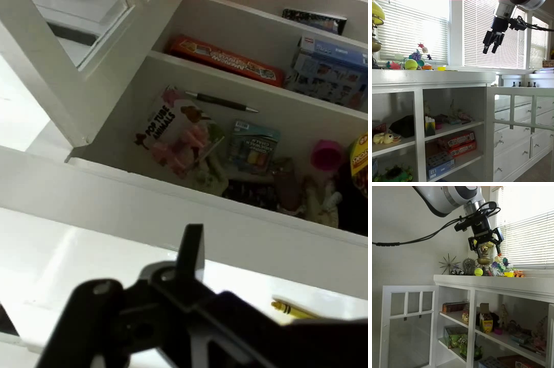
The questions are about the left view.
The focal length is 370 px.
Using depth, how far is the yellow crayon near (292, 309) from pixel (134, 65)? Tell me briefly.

Just about 15 inches.

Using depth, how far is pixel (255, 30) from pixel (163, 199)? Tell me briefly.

Just about 25 inches.

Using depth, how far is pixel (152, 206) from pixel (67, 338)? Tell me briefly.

Just about 11 inches.

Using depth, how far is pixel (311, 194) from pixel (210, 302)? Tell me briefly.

Just about 27 inches.

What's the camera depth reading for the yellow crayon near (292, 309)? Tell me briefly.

Roughly 15 inches.

